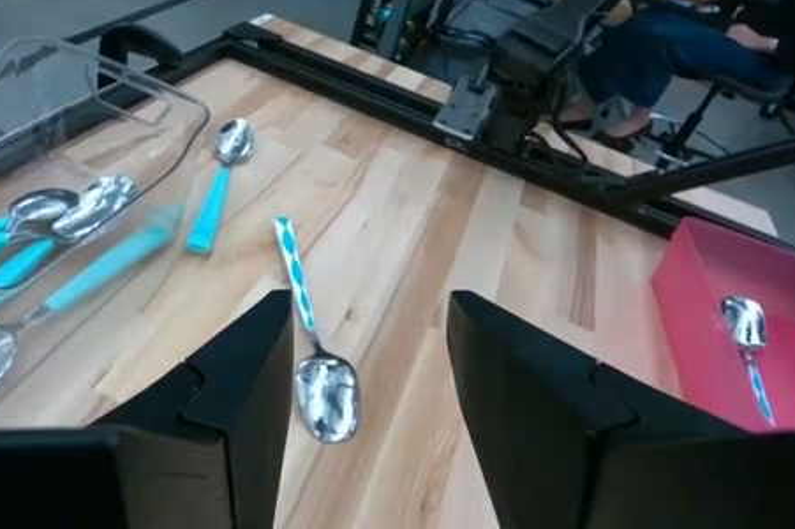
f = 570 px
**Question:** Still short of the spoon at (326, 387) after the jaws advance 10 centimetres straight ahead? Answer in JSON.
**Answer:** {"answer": true}

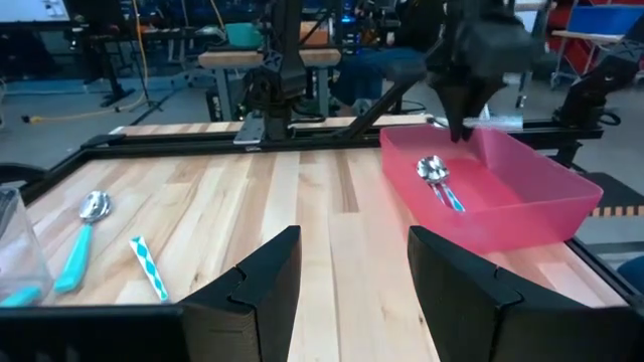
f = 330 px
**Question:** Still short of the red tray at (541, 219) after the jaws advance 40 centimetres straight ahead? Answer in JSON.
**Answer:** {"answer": false}

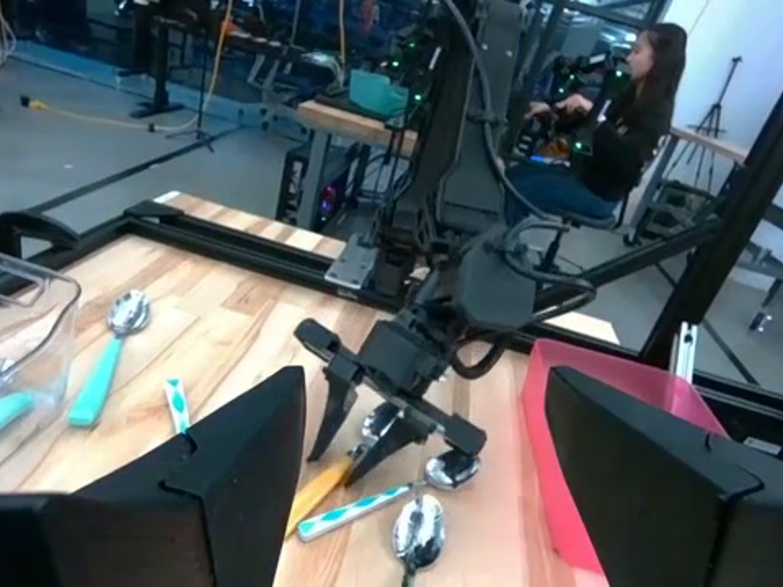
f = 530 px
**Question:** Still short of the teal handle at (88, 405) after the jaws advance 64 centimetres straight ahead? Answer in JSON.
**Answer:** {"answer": false}

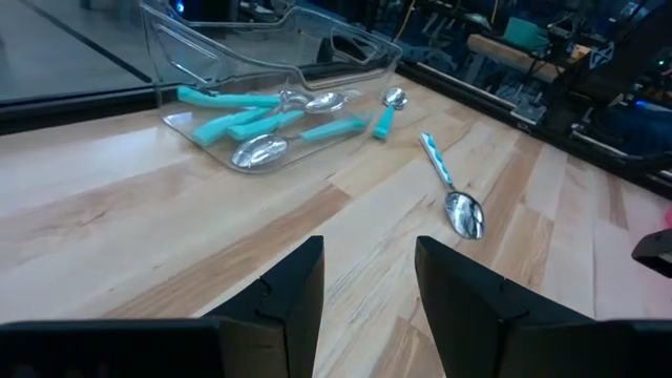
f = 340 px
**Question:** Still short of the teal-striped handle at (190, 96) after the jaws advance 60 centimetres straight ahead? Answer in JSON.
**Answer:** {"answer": false}

